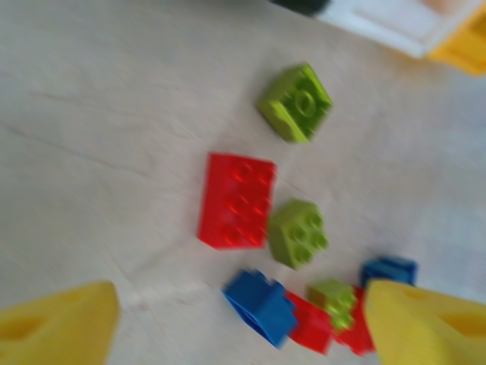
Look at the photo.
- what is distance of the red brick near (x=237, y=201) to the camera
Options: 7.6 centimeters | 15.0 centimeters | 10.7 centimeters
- 15.0 centimeters
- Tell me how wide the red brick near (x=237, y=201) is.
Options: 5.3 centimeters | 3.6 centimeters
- 3.6 centimeters
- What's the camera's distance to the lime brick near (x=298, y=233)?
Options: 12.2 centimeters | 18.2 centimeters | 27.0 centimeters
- 18.2 centimeters
